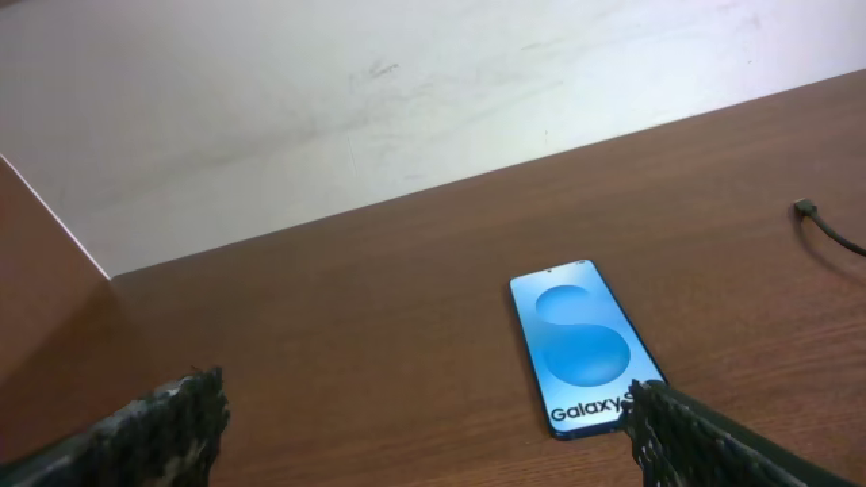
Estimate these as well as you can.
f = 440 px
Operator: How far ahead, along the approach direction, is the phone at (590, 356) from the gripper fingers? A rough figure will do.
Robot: 16 cm
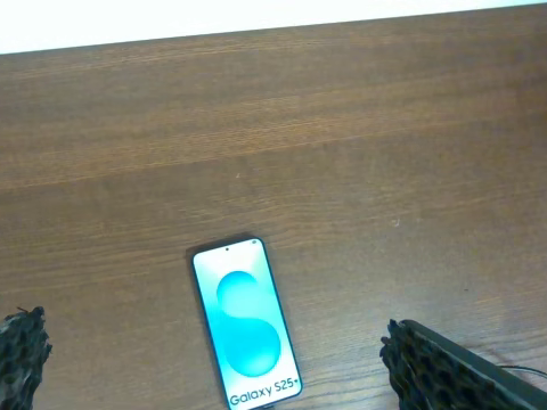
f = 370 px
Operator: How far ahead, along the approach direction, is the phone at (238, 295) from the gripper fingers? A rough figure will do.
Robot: 22 cm
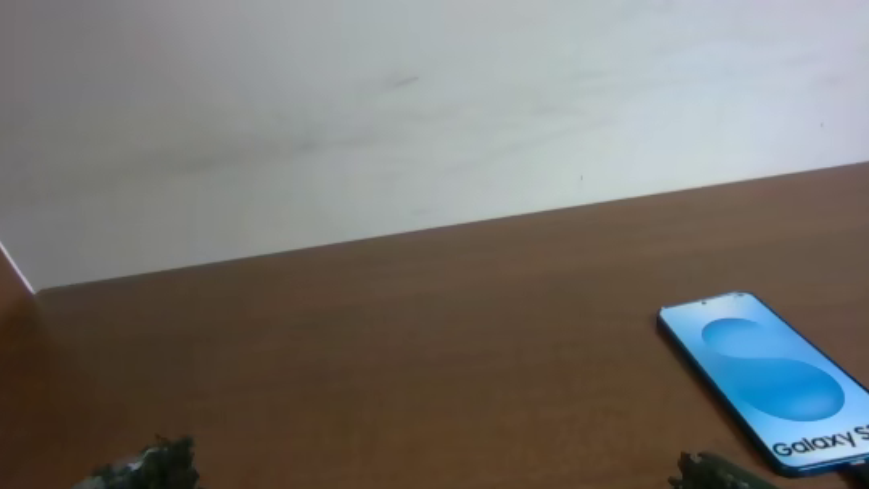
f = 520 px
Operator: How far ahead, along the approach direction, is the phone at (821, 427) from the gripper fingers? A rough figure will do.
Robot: 15 cm
